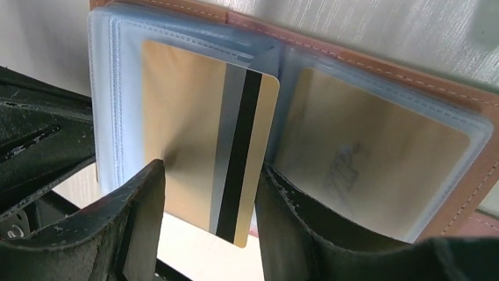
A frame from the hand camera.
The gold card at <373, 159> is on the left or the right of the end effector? right
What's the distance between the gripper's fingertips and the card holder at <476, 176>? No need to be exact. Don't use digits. ten centimetres
